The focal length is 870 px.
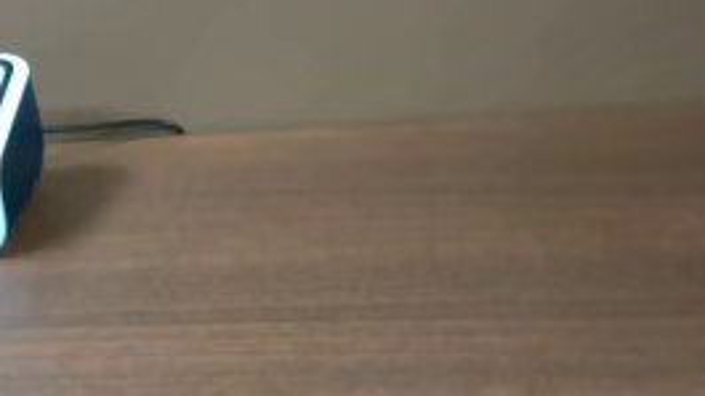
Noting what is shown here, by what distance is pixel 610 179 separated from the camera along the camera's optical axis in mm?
537

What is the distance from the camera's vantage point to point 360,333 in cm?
41.8

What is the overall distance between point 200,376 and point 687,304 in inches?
9.17

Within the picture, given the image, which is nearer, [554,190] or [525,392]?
[525,392]

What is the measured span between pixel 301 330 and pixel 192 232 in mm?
121

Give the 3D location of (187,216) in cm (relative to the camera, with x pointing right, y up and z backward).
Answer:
(-10.2, -1.1, -52.7)

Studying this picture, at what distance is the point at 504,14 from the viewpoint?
592mm

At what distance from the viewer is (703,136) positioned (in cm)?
58.0

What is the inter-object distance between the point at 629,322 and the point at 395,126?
254 millimetres

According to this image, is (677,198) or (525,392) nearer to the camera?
(525,392)

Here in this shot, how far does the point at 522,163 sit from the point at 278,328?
216 mm

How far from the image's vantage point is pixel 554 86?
0.621 metres

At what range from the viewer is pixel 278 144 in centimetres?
60.7

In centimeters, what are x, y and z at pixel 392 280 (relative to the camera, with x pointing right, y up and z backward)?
(2.0, -4.2, -45.7)

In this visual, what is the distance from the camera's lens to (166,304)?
448 mm

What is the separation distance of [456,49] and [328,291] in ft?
0.766

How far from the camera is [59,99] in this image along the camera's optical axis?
2.046 ft

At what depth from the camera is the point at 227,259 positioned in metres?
0.484

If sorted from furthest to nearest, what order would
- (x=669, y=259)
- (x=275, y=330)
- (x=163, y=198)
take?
(x=163, y=198) → (x=669, y=259) → (x=275, y=330)

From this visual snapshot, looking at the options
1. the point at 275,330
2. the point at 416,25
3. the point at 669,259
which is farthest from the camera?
the point at 416,25

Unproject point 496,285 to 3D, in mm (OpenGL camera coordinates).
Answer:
(72, -44, -447)

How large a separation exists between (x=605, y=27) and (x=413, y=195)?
189mm
